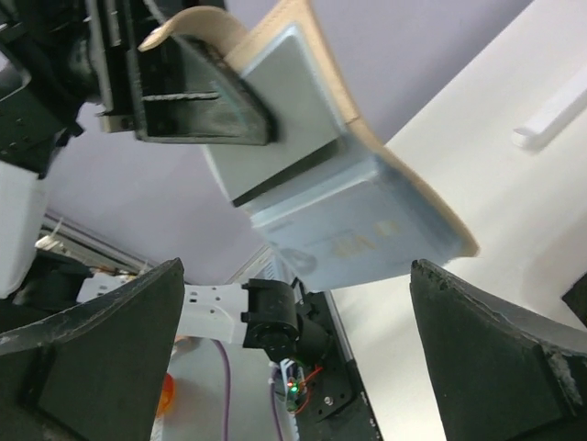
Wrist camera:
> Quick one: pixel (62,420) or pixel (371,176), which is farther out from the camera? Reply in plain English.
That's pixel (371,176).
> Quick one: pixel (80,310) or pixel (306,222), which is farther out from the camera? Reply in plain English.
That's pixel (306,222).
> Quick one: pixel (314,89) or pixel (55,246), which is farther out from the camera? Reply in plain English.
That's pixel (55,246).
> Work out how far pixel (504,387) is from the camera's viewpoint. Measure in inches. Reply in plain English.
3.1 inches or so.
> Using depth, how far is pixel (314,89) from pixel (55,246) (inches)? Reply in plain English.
roughly 27.8 inches
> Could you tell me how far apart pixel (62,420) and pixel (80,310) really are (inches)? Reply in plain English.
~1.1 inches
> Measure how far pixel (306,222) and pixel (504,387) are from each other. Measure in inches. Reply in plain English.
About 5.2 inches apart.
